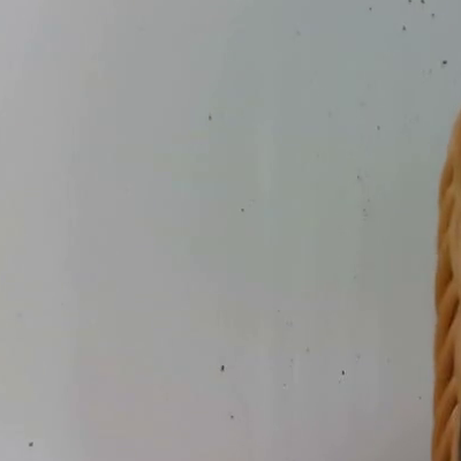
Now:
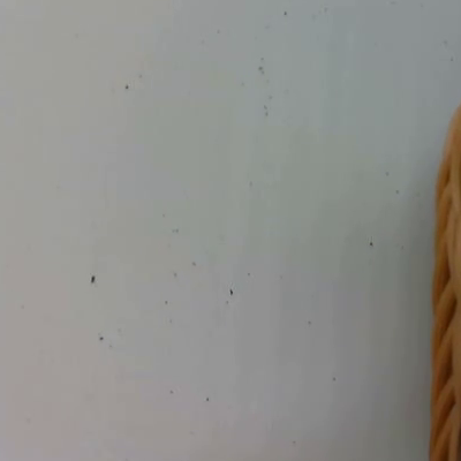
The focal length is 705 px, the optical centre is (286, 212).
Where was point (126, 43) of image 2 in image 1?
[240, 173]
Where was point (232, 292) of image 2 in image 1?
[341, 376]
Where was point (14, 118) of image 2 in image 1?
[155, 245]
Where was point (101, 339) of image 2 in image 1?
[232, 420]
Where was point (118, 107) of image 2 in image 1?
[235, 227]
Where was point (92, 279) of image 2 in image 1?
[222, 370]
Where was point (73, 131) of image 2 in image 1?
[200, 251]
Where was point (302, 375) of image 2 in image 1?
[412, 449]
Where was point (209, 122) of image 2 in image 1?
[312, 231]
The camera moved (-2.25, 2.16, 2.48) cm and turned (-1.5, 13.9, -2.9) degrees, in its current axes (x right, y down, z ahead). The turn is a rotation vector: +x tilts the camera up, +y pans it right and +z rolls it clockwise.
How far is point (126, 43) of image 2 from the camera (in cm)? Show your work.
Match in image 1: (240, 173)
Lens distortion: small
With the camera's turn undone = (240, 173) rotated by (1.5, -13.9, 2.9) degrees = (64, 145)
Shift in y = 145 - 43 = 102 px
Pixels from centre = 145 - 212 = -67 px
Depth = (focal length * move down - pixels from centre * move ahead) / shift = (705 * 2.16 - (-67) * 2.48) / 102 = (1522.8 - (-166.16)) / 102 = 1688.96 / 102 = 16.6 cm
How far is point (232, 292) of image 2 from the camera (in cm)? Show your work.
Match in image 1: (341, 376)
Lens distortion: small
With the camera's turn undone = (341, 376) rotated by (1.5, -13.9, 2.9) degrees = (161, 357)
Shift in x = 161 - 232 = -71 px
Pixels from centre = 161 - 286 = -125 px
Depth = (focal length * move right - pixels from centre * move ahead) / shift = (705 * (-2.25) - (-125) * 2.48) / (-71) = (-1586.25 - (-310)) / (-71) = -1276.25 / (-71) = 18.0 cm
